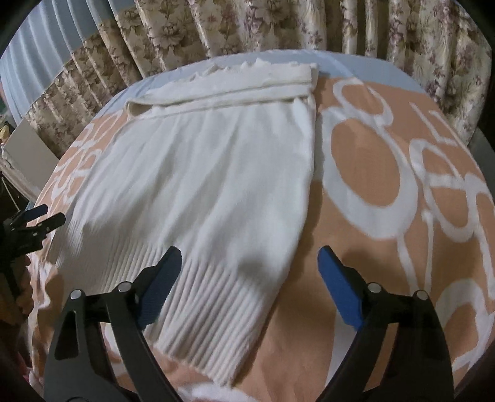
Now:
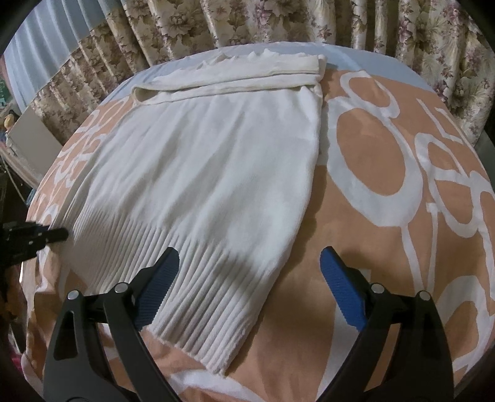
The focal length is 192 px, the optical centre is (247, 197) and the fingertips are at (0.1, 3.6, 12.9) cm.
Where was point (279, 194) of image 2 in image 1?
[277, 212]
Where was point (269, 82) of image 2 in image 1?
[262, 94]
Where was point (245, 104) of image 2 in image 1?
[239, 119]
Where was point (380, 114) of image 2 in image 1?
[374, 122]
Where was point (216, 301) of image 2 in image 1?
[220, 318]
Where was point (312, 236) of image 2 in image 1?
[310, 252]
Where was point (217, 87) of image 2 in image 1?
[211, 100]
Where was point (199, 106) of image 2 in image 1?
[193, 120]
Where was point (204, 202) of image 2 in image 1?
[204, 221]
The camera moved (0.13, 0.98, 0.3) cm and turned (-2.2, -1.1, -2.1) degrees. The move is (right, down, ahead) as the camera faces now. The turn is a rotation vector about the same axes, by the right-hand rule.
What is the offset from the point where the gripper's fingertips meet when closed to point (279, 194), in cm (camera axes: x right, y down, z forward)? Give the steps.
In image 1: (277, 212)
Lens distortion: small
With the camera's turn undone = (277, 212) rotated by (2.2, 1.1, 2.1) degrees = (280, 206)
Disparity in y = 206 − 194 = 12 px
Pixels from centre = 206 − 197 = 9 px
Depth = (focal length × move down − pixels from centre × move ahead) ÷ disparity = (192 × 0.98 − 9 × 0.3) ÷ 12 = (188.16 − 2.7) ÷ 12 = 185.46 ÷ 12 = 15.5 cm
Right of the camera = (x − centre x) × depth ÷ focal length = (279 − 247) × 15.5 ÷ 192 = 2.6 cm
Down from the camera = (y − centre y) × depth ÷ focal length = (194 − 197) × 15.5 ÷ 192 = -0.2 cm
Offset = (right, down, depth) − fingertips = (2.6, -0.2, 15.5) − (0.1, 3.6, 12.9) = (2.5, -3.8, 2.6) cm
Between the fingers? no
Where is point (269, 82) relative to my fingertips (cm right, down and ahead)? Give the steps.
In image 1: (262, 94)
Lens distortion: too large to triangulate
Depth ≈ 25.8 cm
Right of the camera ≈ 3.4 cm
Down from the camera ≈ -18.0 cm
Offset = (right, down, depth) − fingertips = (3.4, -18.0, 25.8) − (0.1, 3.6, 12.9) = (3.3, -21.6, 12.9) cm
Between the fingers? no
